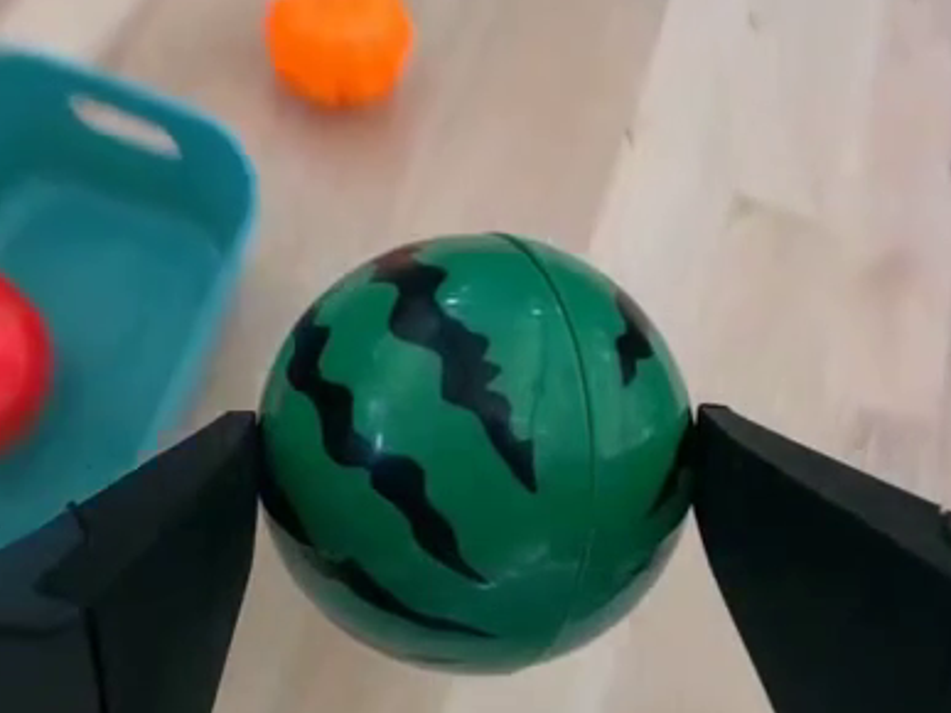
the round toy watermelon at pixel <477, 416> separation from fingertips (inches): 0.9
